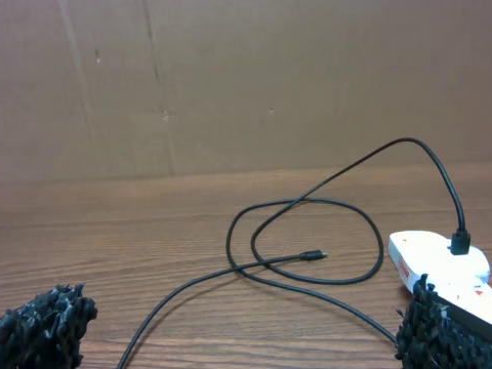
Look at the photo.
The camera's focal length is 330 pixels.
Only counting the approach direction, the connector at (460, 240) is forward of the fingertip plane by 170 mm.
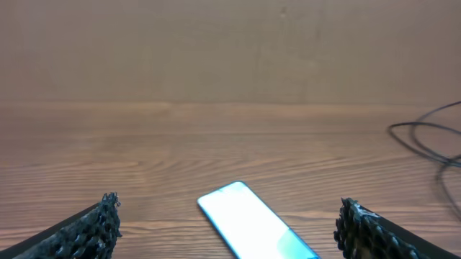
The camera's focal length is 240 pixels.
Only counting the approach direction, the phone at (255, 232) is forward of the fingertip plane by 124 mm.
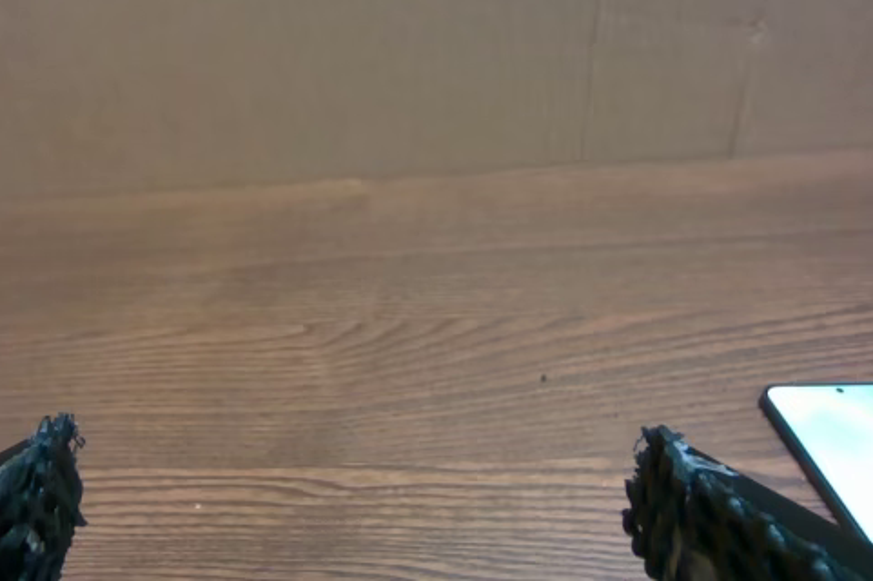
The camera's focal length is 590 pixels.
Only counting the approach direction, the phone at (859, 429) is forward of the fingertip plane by 147 mm.
